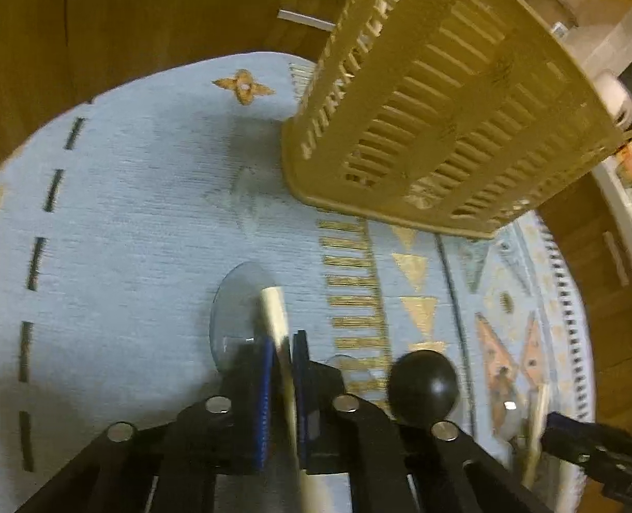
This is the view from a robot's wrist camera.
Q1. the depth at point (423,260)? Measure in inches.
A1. 7.5 in

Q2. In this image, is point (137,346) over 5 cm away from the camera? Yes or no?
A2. yes

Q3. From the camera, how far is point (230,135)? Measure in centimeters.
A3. 17.2 cm

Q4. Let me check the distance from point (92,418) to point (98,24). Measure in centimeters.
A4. 34.8 cm

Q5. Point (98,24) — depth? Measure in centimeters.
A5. 20.0 cm

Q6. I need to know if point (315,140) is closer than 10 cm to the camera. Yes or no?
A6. no

